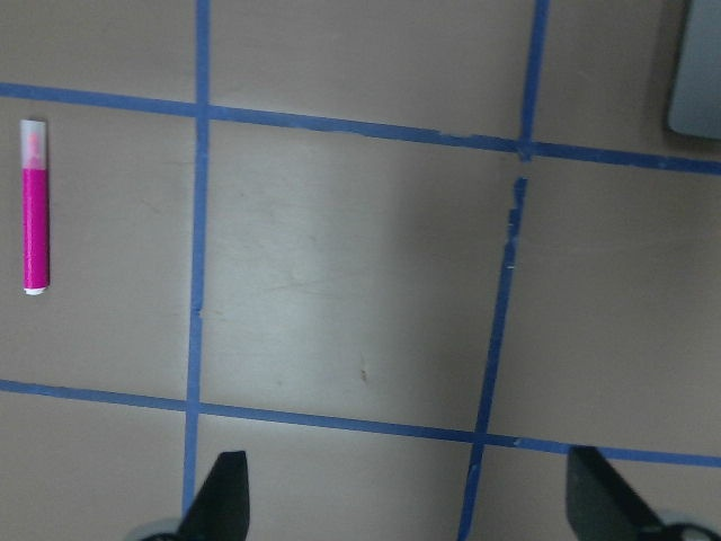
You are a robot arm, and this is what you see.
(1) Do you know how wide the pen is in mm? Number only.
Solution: 19
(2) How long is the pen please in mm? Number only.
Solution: 127
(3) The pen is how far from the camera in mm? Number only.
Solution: 379
